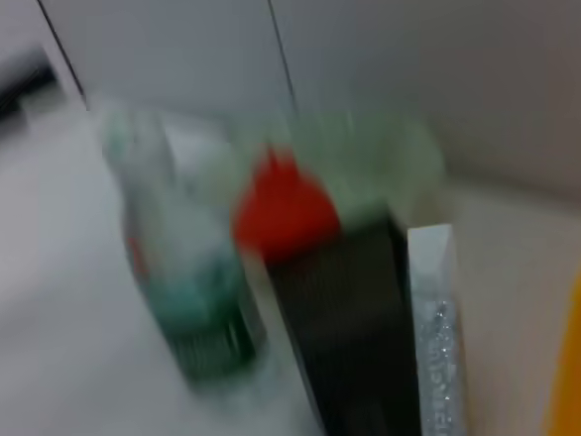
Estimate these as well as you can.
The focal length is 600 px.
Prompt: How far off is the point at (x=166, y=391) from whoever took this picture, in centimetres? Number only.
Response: 39.0

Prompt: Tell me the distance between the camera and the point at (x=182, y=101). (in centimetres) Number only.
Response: 75.5

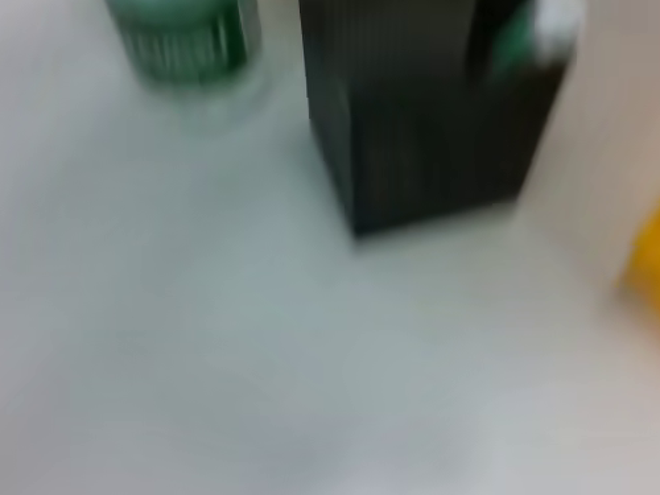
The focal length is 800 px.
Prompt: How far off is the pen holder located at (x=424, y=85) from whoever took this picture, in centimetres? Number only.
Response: 23.9

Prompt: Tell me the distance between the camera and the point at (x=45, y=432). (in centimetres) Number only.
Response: 29.6

